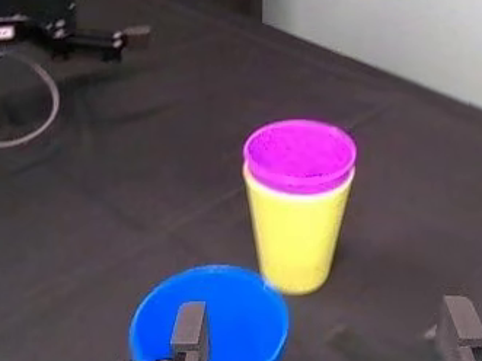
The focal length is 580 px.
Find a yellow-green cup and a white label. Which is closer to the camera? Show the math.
Yellow-green cup: at (300, 162), depth ≈ 36.1 cm
White label: at (2, 32), depth ≈ 42.6 cm
Compare the depths: 36.1 < 42.6
Closer to the camera: yellow-green cup
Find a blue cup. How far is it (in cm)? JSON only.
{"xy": [248, 315], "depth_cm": 26.8}
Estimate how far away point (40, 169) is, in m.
0.466
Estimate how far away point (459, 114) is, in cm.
56.0
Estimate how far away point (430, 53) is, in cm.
90.9
